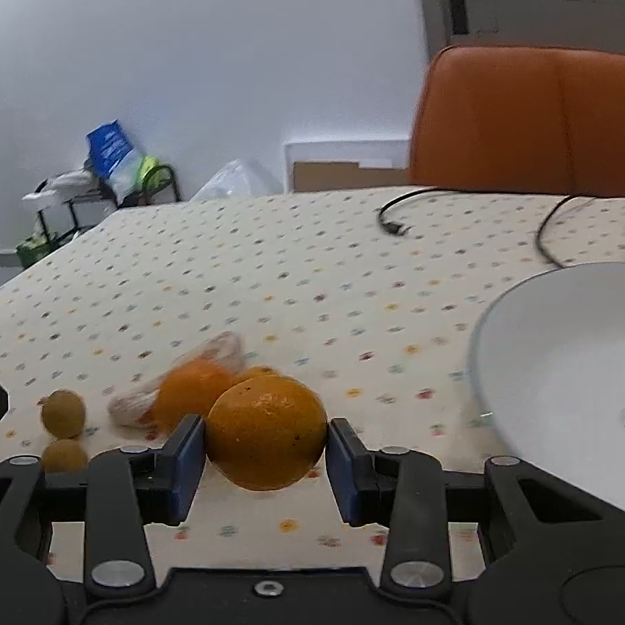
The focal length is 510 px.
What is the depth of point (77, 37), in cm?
180.6
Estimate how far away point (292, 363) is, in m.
0.295
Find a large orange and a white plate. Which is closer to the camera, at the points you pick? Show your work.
Large orange: at (267, 428), depth ≈ 12.4 cm
White plate: at (574, 354), depth ≈ 24.1 cm
Depths: 12.4 < 24.1
Closer to the camera: large orange
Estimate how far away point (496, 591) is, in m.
0.050
